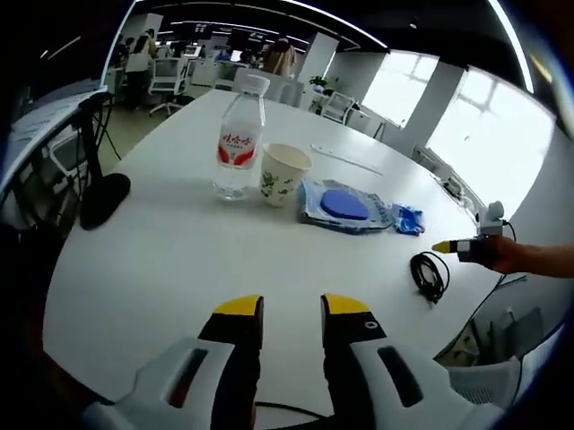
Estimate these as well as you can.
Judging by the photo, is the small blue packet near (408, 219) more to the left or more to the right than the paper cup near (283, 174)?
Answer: right
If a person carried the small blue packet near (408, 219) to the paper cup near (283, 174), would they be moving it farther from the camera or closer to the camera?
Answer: closer
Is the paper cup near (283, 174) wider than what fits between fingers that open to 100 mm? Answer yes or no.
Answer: no
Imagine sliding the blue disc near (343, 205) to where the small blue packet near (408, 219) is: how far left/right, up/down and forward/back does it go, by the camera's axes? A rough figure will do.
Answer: right 204 mm, down 29 mm, forward 82 mm
